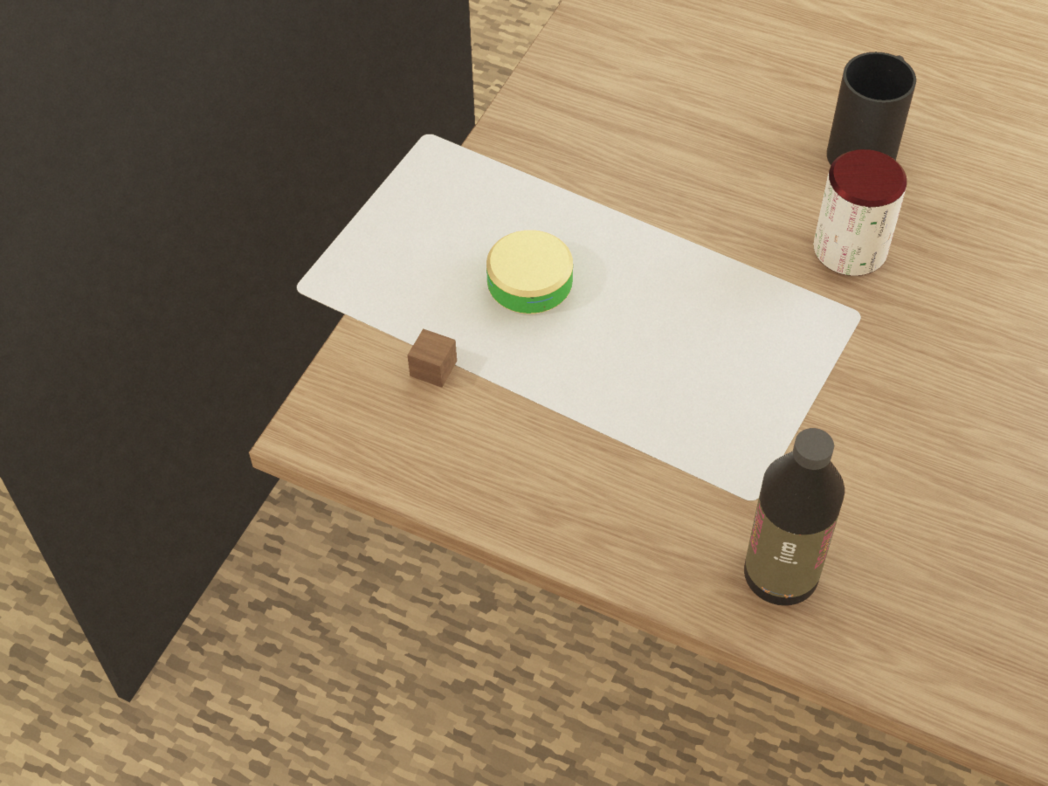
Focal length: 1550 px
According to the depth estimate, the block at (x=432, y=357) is 145 cm from the camera.
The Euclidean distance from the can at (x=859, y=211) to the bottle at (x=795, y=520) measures 38 cm.
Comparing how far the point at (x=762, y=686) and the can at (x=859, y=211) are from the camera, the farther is the point at (x=762, y=686).
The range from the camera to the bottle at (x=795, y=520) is 122 cm.
